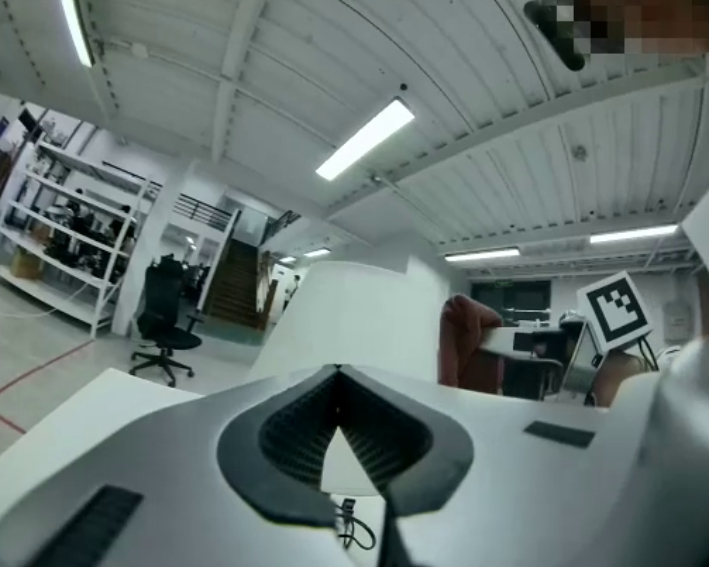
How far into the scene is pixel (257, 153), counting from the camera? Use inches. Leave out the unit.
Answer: 96.0
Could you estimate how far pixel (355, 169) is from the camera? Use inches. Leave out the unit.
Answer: 98.5
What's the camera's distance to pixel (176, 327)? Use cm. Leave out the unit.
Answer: 185.8
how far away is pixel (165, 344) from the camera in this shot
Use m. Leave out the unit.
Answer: 1.463
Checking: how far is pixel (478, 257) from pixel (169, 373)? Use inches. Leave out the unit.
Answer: 162.2
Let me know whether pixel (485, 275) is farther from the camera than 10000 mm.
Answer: No
